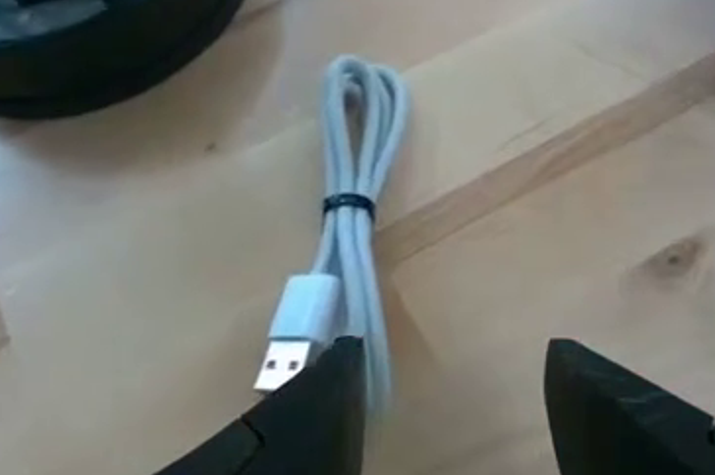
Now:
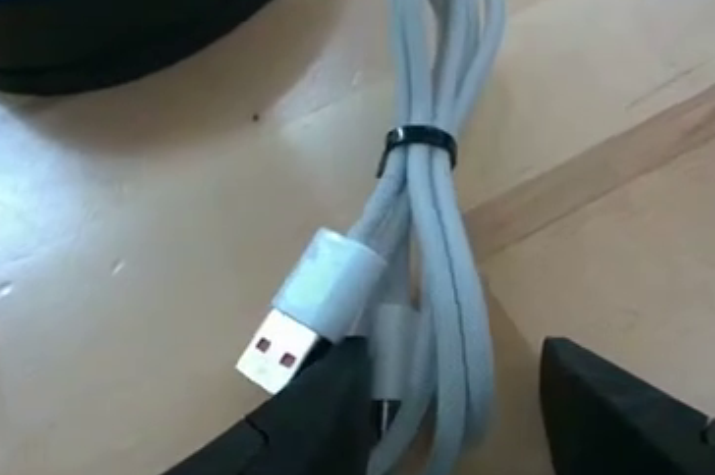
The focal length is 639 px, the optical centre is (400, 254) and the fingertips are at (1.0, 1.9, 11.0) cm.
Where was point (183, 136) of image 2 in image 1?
[151, 161]
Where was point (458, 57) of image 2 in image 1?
[373, 144]
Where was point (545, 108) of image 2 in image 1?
[441, 145]
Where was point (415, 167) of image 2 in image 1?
[343, 224]
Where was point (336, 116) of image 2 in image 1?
[281, 147]
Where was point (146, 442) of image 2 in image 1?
[151, 416]
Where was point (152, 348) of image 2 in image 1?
[144, 338]
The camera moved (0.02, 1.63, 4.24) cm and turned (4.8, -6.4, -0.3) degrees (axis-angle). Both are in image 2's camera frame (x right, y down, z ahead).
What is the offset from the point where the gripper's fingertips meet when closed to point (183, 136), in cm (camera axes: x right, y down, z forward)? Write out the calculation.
In image 1: (151, 161)
Lens distortion: small
With the camera's turn undone = (151, 161) rotated by (-4.8, 6.4, 0.3) degrees = (232, 216)
Disparity in y = 216 − 136 = 80 px
Pixels from centre = 216 − 254 = -38 px
Depth = (focal length × move down − pixels from centre × move ahead) / disparity = (639 × 1.63 − (-38) × 4.24) / 80 = (1041.57 − (-161.12)) / 80 = 1202.69 / 80 = 15.0 cm
Right of the camera = (x − centre x) × depth / focal length = (183 − 400) × 15.0 / 639 = -5.1 cm
Down from the camera = (y − centre y) × depth / focal length = (136 − 254) × 15.0 / 639 = -2.8 cm
Offset = (right, down, depth) − fingertips = (-5.1, -2.8, 15.0) − (1.0, 1.9, 11.0) = (-6.1, -4.7, 4.0) cm
Between the fingers? no
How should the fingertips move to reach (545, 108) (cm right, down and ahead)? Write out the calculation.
In image 1: (441, 145)
Lens distortion: small
With the camera's turn undone = (441, 145) rotated by (-4.8, 6.4, 0.3) degrees = (513, 199)
Disparity in y = 199 − 108 = 91 px
Pixels from centre = 199 − 254 = -55 px
Depth = (focal length × move down − pixels from centre × move ahead) / disparity = (639 × 1.63 − (-55) × 4.24) / 91 = (1041.57 − (-233.2)) / 91 = 1274.77 / 91 = 14.0 cm
Right of the camera = (x − centre x) × depth / focal length = (545 − 400) × 14.0 / 639 = 3.2 cm
Down from the camera = (y − centre y) × depth / focal length = (108 − 254) × 14.0 / 639 = -3.2 cm
Offset = (right, down, depth) − fingertips = (3.2, -3.2, 14.0) − (1.0, 1.9, 11.0) = (2.2, -5.1, 3.0) cm
Between the fingers? no
